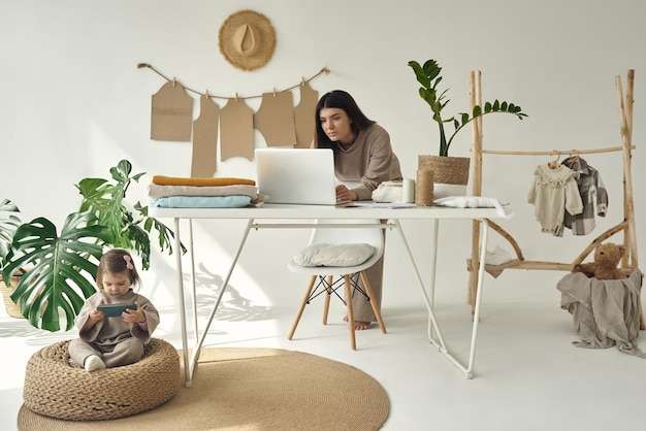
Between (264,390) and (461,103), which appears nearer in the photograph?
(264,390)

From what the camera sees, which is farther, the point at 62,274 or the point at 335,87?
the point at 335,87

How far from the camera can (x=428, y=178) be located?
98.4 inches

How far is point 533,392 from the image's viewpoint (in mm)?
2514

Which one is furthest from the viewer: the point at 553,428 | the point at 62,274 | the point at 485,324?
the point at 485,324

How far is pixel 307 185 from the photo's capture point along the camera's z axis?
2.50 m

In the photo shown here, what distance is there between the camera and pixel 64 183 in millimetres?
3891

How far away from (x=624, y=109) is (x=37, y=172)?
3207 mm

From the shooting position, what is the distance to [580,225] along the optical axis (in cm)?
360

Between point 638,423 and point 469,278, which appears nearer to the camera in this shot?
point 638,423

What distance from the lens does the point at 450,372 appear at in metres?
2.75

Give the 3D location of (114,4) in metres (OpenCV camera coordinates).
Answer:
(-1.17, -1.18, 3.83)

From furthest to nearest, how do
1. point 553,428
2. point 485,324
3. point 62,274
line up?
point 485,324
point 62,274
point 553,428

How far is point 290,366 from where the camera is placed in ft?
9.05

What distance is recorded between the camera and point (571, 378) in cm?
268

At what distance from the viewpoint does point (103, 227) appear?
2.77 metres

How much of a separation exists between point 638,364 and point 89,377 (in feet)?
7.18

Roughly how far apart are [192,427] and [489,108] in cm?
156

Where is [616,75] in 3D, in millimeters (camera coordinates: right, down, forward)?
(1639, -781, 3826)

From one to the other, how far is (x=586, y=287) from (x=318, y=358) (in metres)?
1.33

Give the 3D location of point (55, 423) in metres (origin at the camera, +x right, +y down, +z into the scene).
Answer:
(-0.85, 0.66, 2.16)

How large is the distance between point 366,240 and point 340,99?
2.27 feet

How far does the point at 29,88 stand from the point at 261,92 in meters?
1.29
